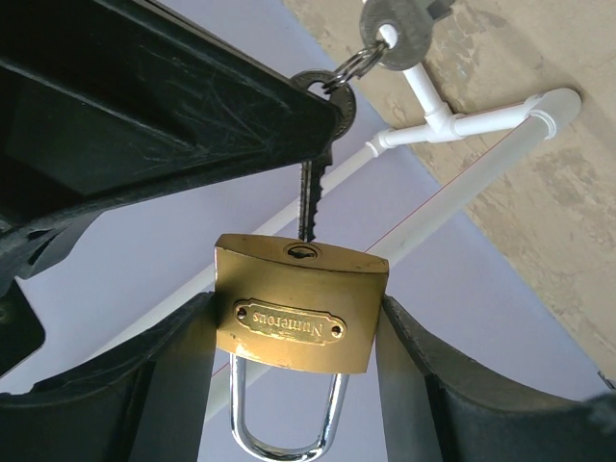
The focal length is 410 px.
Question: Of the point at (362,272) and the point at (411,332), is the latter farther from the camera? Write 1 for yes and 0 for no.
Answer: 0

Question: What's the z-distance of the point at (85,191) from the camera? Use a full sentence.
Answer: The distance between the lens and the point at (85,191) is 10.7 cm.

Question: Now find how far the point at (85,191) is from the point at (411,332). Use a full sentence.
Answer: A straight line from the point at (411,332) to the point at (85,191) would be 9.0 cm long.

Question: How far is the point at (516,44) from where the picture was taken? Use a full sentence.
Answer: The camera depth at the point at (516,44) is 40.4 cm.

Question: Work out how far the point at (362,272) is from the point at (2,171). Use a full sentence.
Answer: The Euclidean distance from the point at (362,272) to the point at (2,171) measures 10.0 cm.

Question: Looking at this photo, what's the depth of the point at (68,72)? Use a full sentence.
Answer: Looking through the camera, the point at (68,72) is about 9.5 cm away.

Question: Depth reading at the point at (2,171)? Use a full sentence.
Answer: In camera coordinates, the point at (2,171) has a depth of 10.6 cm.

